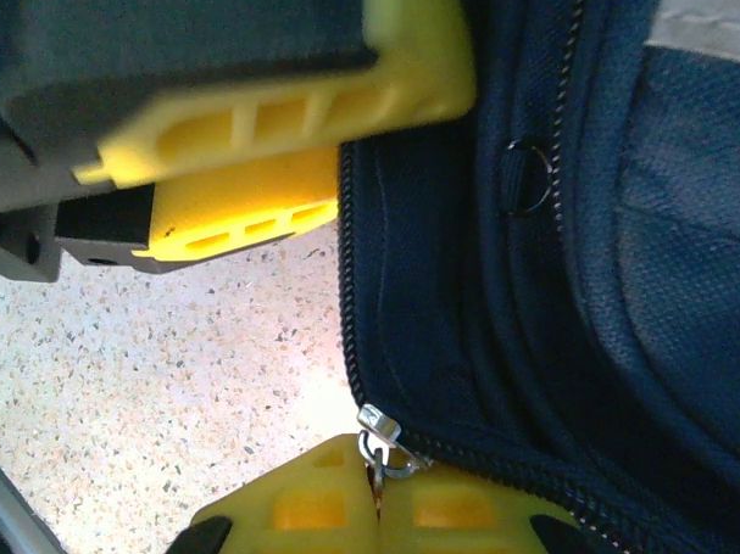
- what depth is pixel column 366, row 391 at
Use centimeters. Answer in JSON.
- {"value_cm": 8}
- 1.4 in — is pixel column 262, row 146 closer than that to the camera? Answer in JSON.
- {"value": false}
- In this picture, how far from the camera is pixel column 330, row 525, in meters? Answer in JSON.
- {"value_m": 0.07}
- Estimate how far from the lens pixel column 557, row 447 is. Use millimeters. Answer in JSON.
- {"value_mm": 90}
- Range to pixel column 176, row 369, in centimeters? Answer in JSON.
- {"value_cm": 20}
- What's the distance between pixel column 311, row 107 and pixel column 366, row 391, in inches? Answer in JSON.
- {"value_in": 2}
